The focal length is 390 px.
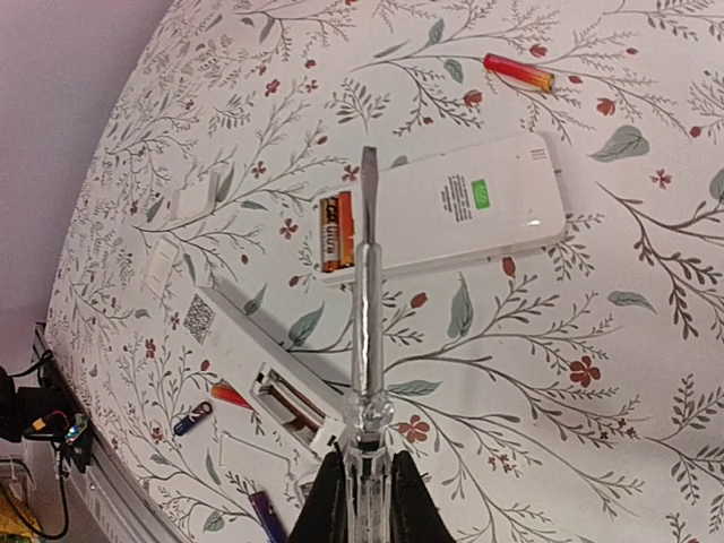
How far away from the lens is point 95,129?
1.675ft

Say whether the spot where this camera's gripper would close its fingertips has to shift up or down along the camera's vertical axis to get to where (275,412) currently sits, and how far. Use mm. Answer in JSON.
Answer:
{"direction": "down", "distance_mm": 28}

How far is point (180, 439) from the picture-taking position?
264mm

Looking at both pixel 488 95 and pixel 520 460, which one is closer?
pixel 520 460

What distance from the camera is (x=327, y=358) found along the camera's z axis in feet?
0.708

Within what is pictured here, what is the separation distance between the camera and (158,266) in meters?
0.314

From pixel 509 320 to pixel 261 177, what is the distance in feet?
0.648

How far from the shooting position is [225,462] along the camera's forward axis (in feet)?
0.776

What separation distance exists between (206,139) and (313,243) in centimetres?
18.7

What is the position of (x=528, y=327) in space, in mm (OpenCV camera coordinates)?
(77, 27, 168)

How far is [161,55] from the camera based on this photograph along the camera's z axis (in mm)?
446

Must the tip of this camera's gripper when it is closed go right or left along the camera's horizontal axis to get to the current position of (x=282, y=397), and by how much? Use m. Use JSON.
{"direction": "left", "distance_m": 0.049}

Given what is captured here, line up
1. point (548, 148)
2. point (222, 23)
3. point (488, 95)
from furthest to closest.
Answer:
point (222, 23) > point (488, 95) > point (548, 148)

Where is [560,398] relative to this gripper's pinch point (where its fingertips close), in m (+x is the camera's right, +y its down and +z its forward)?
(0.088, 0.007, 0.061)

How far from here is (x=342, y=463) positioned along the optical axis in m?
0.081

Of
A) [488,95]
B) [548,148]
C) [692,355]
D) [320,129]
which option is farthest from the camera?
[320,129]

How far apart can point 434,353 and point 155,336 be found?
0.808 feet

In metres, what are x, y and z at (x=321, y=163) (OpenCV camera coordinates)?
(-0.028, -0.070, 0.247)

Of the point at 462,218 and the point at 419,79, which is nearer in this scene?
the point at 462,218

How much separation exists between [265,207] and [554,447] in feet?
0.757

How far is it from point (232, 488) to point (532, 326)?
0.221m

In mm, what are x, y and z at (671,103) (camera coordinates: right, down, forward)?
(165, -89, 148)

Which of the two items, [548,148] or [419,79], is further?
[419,79]

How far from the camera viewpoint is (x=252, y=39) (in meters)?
0.330

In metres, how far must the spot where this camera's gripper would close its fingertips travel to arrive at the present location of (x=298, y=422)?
0.121

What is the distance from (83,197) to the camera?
470mm

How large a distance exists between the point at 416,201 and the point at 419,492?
5.72 inches
